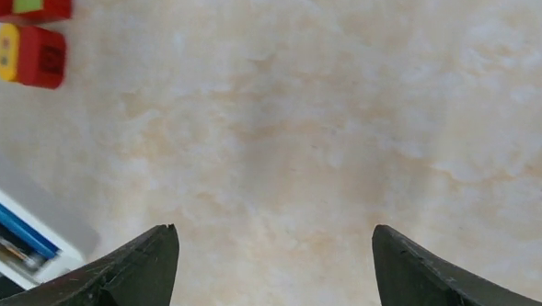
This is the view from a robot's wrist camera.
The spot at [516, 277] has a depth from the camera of 24.6 cm.
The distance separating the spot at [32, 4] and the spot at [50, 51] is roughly 5.9 cm.
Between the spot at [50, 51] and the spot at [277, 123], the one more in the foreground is the spot at [277, 123].
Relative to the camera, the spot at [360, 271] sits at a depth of 29.5 cm.
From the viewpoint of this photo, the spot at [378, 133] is 29.1 cm away.
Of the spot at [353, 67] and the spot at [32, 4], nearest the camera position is the spot at [353, 67].
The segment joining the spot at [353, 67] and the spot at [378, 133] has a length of 5.3 cm.
